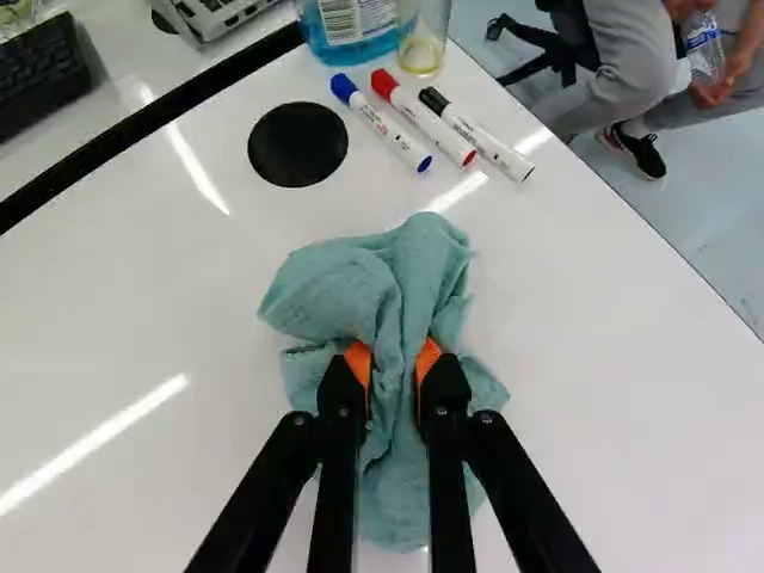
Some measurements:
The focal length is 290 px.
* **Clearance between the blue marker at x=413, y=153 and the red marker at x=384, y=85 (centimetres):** 0.9 centimetres
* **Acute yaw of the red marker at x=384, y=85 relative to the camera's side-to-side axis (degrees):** 47°
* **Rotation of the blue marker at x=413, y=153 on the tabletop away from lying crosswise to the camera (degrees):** 48°
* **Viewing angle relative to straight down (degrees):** 15°
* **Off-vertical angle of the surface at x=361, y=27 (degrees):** 1°
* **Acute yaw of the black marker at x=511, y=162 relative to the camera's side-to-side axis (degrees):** 42°
